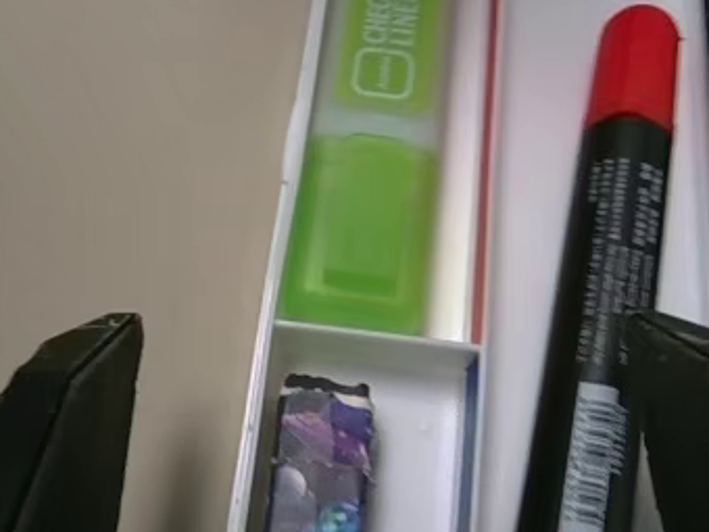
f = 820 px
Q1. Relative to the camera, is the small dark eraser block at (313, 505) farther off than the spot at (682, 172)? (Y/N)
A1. N

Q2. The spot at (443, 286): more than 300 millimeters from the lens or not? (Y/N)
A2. N

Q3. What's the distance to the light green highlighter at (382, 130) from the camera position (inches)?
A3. It's 6.0 inches away.

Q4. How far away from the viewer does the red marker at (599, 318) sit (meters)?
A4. Around 0.140 meters.

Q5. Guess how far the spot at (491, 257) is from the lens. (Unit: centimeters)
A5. The depth is 15.6 centimeters.

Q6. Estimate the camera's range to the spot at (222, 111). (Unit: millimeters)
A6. Approximately 170 millimeters.

